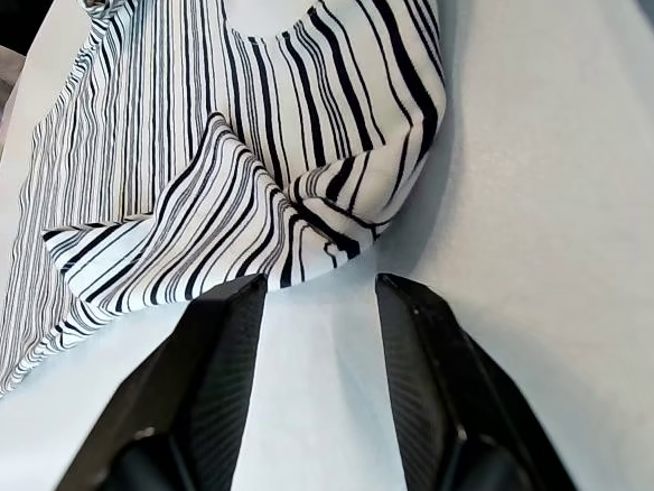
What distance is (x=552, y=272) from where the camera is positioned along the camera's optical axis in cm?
9.1

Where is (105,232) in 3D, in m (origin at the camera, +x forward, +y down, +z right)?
(0.178, -0.006, -0.114)

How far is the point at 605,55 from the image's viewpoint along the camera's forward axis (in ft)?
0.321

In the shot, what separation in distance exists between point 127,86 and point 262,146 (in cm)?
18.7

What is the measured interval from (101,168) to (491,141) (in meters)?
0.277

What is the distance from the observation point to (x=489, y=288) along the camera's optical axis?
0.322 feet

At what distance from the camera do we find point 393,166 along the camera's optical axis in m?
0.108

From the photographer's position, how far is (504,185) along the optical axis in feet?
0.340

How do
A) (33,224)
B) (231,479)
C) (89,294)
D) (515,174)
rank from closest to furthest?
(231,479) < (515,174) < (89,294) < (33,224)

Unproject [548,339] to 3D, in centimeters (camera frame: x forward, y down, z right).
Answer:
(8.7, 2.5, 5.8)

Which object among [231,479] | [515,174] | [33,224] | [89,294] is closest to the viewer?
[231,479]

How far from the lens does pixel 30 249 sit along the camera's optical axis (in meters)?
0.324

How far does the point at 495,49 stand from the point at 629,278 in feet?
0.271

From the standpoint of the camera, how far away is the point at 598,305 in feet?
0.274

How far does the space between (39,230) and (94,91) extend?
0.453 feet

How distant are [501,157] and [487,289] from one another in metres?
0.041

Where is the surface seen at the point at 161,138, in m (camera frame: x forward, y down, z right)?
(0.217, -0.066, -0.102)

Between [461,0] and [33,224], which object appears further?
[33,224]

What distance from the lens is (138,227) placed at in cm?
17.8

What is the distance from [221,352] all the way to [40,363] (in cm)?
29.4

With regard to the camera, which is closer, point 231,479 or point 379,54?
point 231,479

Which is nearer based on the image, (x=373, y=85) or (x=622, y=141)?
(x=622, y=141)

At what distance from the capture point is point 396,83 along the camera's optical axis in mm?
121
